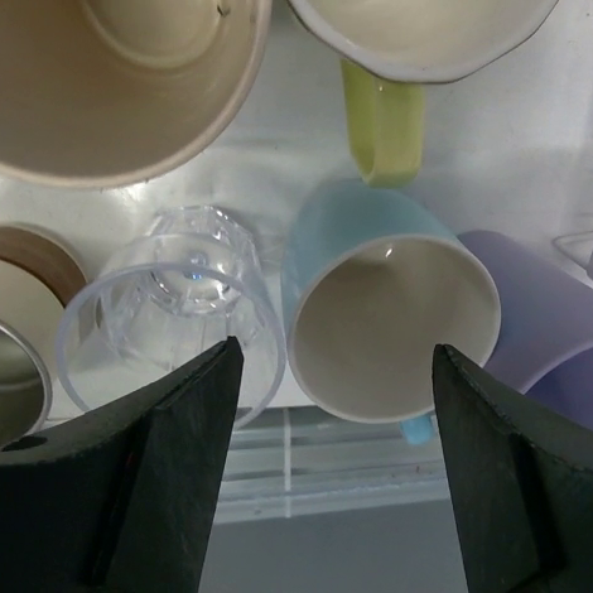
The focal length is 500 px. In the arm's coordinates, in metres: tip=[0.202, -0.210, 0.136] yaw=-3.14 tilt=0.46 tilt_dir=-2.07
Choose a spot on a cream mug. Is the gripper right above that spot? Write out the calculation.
Cream mug: at (411, 47)
Spot straight below the gripper: (302, 249)
Offset right in the picture ≈ 0.028 m
Offset up in the picture ≈ 0.082 m
Picture right, in the arm's axes = (cos(yaw), sin(yaw)) = (cos(-3.14), sin(-3.14)) = (-1.000, -0.002)
Picture up, in the arm's axes = (-sin(yaw), cos(yaw)) = (0.002, -1.000)
Move = offset right × picture right + offset up × picture up = 0.028 × (-1.000, -0.002) + 0.082 × (0.002, -1.000) = (-0.028, -0.082) m
Target = tip + move = (0.202, -0.210) + (-0.028, -0.082) = (0.174, -0.292) m
Length of the move = √((-0.028)² + (-0.082)²) = 0.087 m
Lined up (within 0.02 m)? 0.087 ≥ 0.02, so no
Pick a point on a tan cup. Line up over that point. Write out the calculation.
Tan cup: at (88, 87)
Spot straight below the gripper: (302, 249)
Offset right in the picture ≈ -0.069 m
Offset up in the picture ≈ 0.069 m
Picture right, in the arm's axes = (cos(yaw), sin(yaw)) = (cos(-3.14), sin(-3.14)) = (-1.000, -0.002)
Picture up, in the arm's axes = (-sin(yaw), cos(yaw)) = (0.002, -1.000)
Move = offset right × picture right + offset up × picture up = -0.069 × (-1.000, -0.002) + 0.069 × (0.002, -1.000) = (0.069, -0.069) m
Target = tip + move = (0.202, -0.210) + (0.069, -0.069) = (0.271, -0.279) m
Length of the move = √(0.069² + (-0.069)²) = 0.098 m
Lined up already (within 0.02 m)? 0.098 ≥ 0.02, so no
